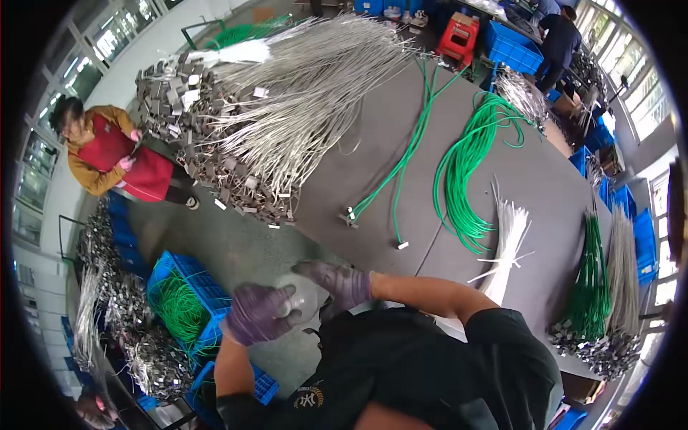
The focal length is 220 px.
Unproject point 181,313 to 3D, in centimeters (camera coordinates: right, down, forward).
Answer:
(-104.9, 63.0, 98.0)

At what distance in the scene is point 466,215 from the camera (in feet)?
2.103

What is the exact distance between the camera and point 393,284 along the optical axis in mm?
407

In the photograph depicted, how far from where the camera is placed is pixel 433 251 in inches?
25.20

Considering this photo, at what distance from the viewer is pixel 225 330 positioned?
0.270 metres

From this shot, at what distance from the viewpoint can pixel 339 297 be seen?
40.6cm

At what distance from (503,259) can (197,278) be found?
163.0 cm

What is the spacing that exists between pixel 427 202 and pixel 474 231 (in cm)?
18.7

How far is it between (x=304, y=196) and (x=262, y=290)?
18.71 inches

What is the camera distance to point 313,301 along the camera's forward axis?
0.393 m

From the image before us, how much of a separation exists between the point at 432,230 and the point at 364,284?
0.325m

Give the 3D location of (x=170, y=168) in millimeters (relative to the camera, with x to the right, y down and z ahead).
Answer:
(-1148, -281, 1054)

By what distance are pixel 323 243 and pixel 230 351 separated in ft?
1.582

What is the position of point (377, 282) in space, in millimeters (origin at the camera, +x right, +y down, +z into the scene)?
(56, 139, 421)

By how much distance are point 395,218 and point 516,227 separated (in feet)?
1.421

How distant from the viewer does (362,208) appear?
25.42 inches

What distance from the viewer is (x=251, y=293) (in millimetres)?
277

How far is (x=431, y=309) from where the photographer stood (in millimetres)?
370
